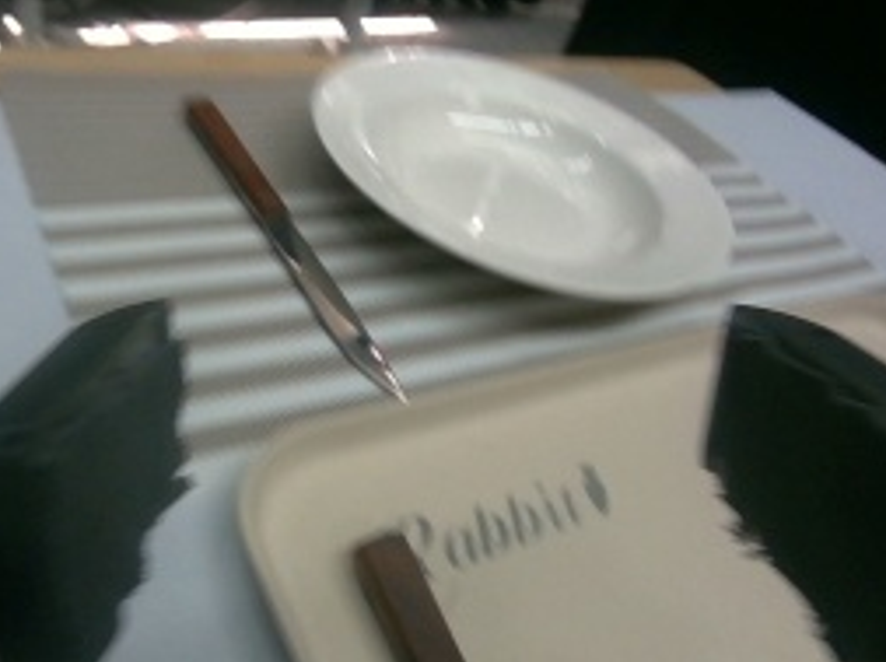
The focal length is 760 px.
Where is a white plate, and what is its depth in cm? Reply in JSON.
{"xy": [506, 162], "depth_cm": 42.0}
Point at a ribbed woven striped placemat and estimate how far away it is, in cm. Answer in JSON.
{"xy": [148, 232], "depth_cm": 31.2}
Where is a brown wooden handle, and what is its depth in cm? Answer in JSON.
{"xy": [211, 127], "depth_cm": 36.7}
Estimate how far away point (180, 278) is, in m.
0.296
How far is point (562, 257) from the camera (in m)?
0.363
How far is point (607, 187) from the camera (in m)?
0.415
